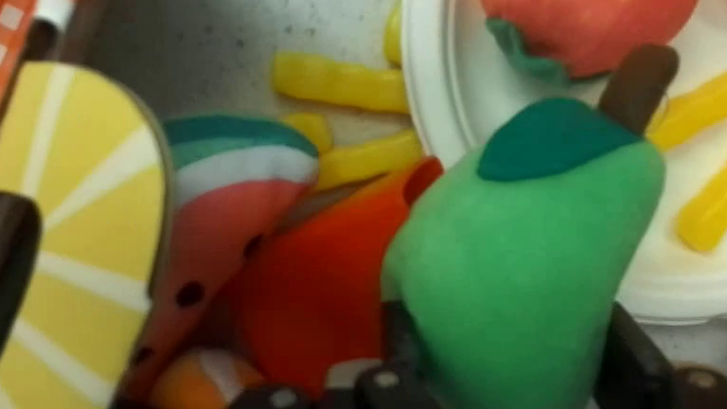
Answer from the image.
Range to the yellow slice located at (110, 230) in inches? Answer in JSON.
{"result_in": 3.9}
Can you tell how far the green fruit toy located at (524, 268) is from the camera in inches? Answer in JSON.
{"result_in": 5.4}
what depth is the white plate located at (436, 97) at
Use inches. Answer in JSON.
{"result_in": 7.6}
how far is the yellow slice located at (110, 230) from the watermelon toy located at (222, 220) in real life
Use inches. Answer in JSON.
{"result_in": 2.3}
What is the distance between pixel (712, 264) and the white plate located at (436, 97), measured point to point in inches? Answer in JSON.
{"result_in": 4.1}
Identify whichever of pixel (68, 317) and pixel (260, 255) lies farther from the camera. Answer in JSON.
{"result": "pixel (260, 255)"}
